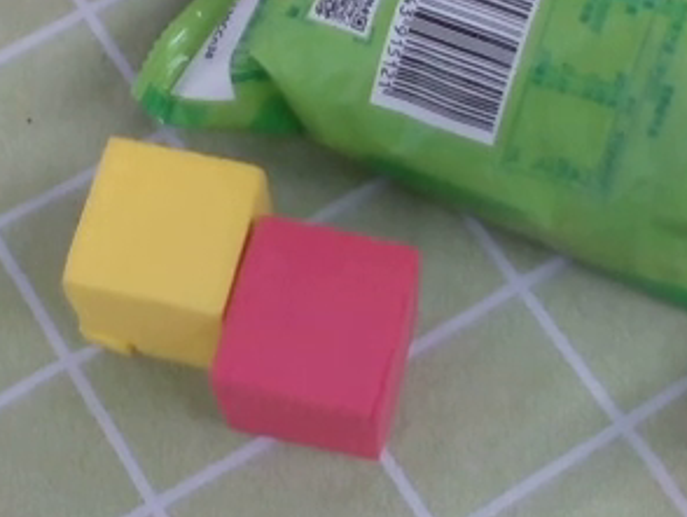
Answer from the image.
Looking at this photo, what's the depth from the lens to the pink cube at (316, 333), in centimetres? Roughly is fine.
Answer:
29 centimetres
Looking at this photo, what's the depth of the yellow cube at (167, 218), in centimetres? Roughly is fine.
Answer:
31 centimetres
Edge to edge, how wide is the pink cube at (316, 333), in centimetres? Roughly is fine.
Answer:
4 centimetres
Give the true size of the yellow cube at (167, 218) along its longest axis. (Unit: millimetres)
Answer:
50 millimetres
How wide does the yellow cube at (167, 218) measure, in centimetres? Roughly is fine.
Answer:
4 centimetres
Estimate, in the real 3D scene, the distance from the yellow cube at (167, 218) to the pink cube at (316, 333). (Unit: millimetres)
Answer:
43 millimetres
